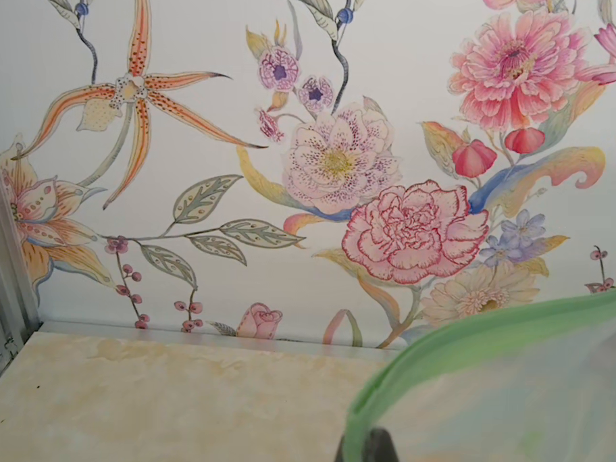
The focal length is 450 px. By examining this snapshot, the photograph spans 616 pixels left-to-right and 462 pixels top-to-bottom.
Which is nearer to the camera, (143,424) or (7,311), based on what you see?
(143,424)

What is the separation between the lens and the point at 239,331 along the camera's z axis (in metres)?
0.583

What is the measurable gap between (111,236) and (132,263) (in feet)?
0.121

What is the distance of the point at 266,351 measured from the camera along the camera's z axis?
1.810 ft

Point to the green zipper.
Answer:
[533, 321]

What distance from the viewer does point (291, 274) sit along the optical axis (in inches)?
20.93

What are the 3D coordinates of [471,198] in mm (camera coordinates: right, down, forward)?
(175, -33, 462)

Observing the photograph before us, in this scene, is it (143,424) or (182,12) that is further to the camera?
(143,424)

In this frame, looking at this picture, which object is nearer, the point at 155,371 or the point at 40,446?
the point at 40,446

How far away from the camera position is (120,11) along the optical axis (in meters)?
0.392

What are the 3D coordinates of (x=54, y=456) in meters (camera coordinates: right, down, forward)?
(-0.220, 0.185, 0.452)

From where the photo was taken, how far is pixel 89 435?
0.468m

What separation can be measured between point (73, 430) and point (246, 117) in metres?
0.319

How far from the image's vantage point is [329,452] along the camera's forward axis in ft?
1.506

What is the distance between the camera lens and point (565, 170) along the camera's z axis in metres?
0.437

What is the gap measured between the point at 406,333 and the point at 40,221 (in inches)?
16.76

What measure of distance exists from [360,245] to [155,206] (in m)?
0.218

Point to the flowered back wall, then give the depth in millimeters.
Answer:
(357, 50), 391 millimeters

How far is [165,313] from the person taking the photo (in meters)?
0.575
